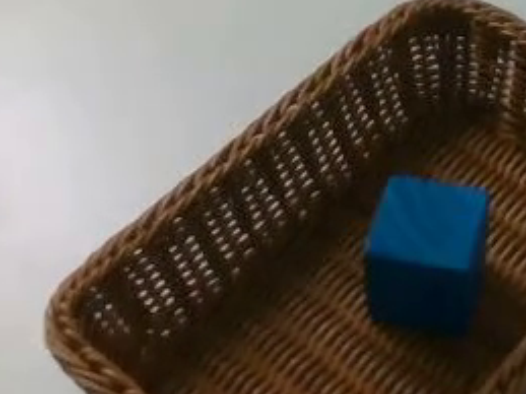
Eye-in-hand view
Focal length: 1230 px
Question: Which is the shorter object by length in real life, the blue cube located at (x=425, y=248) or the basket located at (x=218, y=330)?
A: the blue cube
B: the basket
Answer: A

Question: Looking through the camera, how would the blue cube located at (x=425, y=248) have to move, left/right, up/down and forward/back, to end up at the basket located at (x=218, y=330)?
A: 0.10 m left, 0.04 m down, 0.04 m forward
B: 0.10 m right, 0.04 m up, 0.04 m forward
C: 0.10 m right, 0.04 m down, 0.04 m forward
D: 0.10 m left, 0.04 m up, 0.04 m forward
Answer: A

